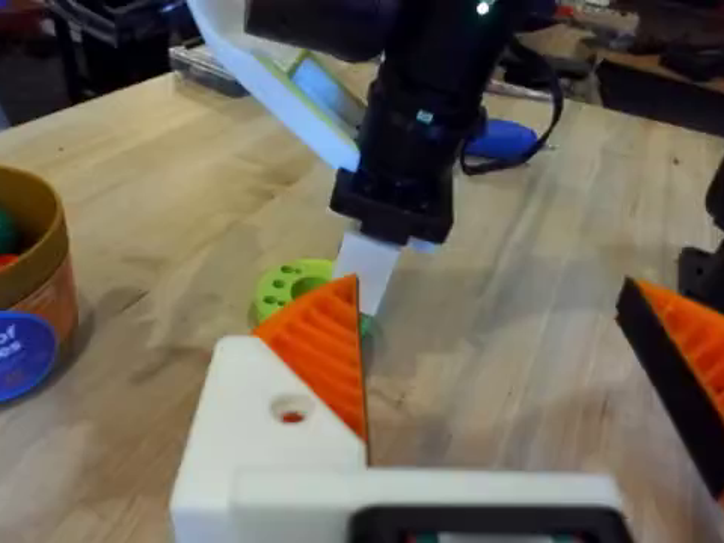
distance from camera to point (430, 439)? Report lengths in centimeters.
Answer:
34.1 centimeters.
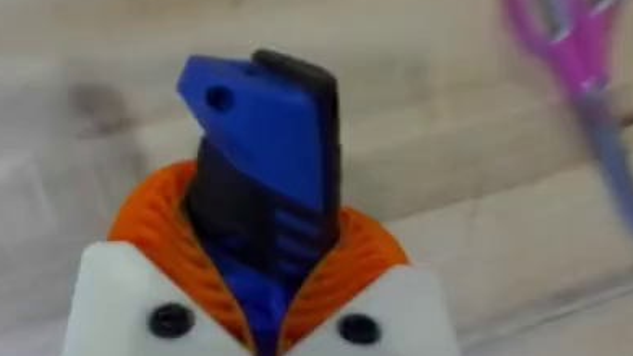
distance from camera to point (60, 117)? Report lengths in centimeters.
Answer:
31.5 centimeters.
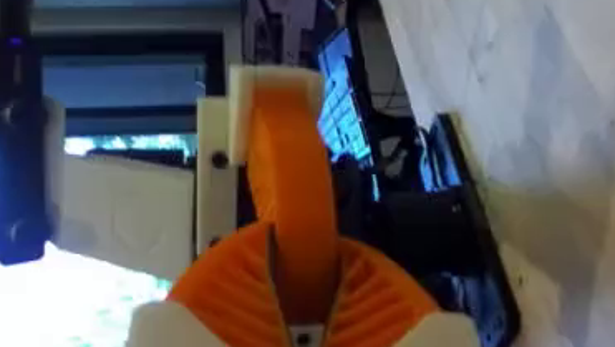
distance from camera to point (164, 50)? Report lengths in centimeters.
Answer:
383.3 centimeters.
